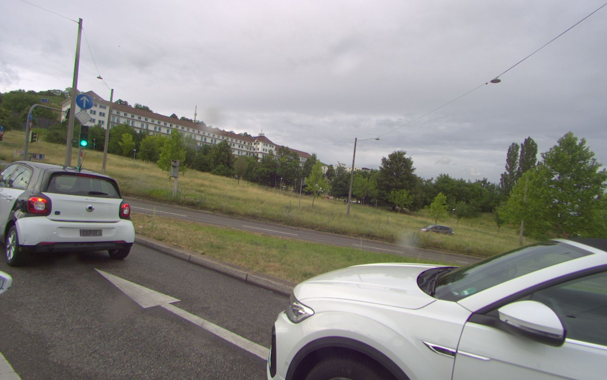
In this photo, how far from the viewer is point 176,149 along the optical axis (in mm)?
44309

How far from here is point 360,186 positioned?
6607 centimetres

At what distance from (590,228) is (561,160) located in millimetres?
5576

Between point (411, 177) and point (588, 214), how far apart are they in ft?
165

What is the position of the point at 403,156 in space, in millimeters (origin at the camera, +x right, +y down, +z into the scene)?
(23851, -9844, 75759)

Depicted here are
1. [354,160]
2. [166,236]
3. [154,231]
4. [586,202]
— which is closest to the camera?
[166,236]

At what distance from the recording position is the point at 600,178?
23.8 metres

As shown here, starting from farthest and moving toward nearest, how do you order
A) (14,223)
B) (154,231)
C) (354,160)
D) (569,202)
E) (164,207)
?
(354,160), (569,202), (164,207), (154,231), (14,223)

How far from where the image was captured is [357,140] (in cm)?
4279

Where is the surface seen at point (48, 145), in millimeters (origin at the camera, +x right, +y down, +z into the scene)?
(-55692, -10997, 67758)

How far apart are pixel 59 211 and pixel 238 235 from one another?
264 inches

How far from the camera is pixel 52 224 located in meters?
4.61

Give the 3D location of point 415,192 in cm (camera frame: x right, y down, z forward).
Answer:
(2717, -154, 7662)

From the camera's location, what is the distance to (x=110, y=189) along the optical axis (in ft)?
17.9

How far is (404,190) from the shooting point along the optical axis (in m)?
68.3

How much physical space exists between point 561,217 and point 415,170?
51.0 meters

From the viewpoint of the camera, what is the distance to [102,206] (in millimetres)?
5159

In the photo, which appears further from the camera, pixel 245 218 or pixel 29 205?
pixel 245 218

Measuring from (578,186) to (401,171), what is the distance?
4795 cm

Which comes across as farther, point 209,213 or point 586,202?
point 586,202

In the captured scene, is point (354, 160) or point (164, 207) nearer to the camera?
point (164, 207)

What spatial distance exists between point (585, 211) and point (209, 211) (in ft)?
95.5

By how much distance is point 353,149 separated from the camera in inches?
1685
